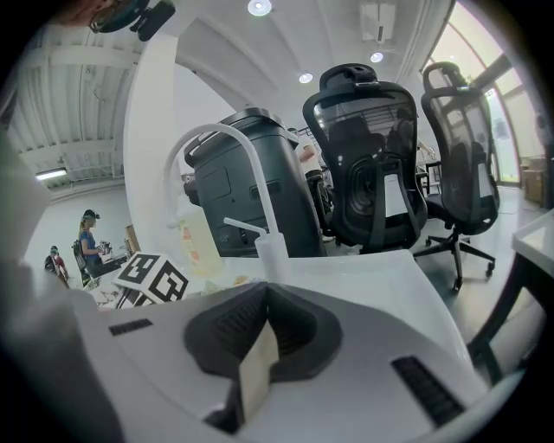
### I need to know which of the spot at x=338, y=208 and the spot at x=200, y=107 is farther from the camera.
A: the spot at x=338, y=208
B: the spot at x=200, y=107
B

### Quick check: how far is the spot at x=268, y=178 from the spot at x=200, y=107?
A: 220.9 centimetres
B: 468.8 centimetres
A

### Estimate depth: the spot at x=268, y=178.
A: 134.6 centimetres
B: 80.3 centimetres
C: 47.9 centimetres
C

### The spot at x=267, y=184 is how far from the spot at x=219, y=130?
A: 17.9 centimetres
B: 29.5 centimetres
B

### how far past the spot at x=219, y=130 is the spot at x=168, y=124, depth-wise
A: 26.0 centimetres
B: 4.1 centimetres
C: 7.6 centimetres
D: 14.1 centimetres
A

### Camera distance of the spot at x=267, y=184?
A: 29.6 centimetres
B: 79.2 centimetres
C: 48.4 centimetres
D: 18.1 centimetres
C

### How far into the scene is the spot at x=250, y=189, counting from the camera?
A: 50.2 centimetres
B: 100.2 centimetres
A

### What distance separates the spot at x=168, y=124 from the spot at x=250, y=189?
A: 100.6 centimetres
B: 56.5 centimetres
B

